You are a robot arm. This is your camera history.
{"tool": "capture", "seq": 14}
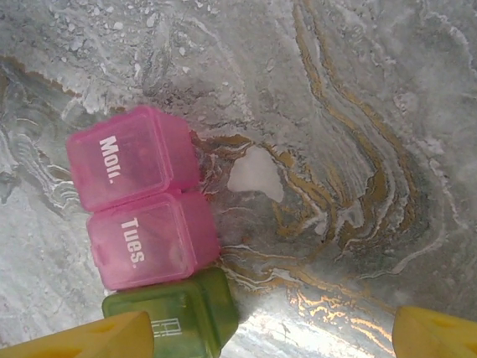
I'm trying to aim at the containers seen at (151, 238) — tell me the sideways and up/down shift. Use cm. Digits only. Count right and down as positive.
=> -3.9, -1.6
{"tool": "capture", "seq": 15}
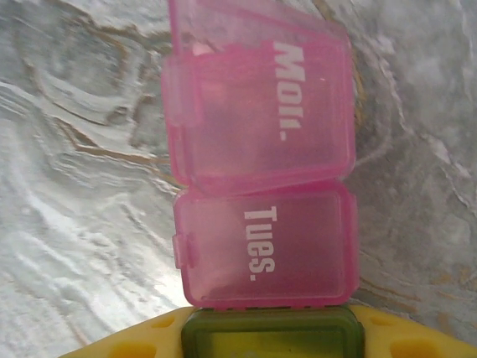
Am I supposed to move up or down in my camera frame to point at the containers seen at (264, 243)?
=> up
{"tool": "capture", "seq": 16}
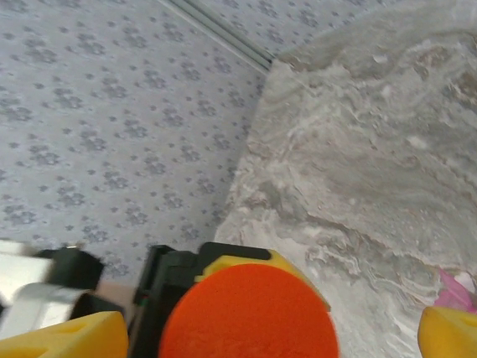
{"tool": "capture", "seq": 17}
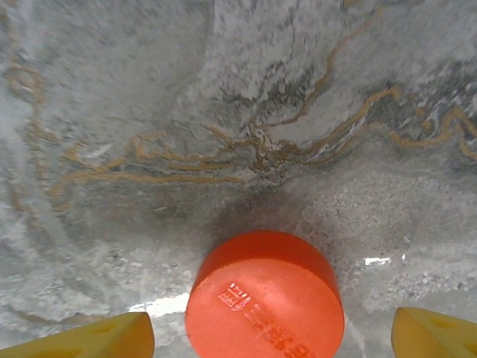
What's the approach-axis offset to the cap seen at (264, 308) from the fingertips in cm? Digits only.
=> 0.7
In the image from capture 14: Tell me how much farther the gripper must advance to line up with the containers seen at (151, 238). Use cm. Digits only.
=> 2.2
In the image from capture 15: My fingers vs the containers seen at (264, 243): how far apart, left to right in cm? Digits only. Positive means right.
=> -0.2
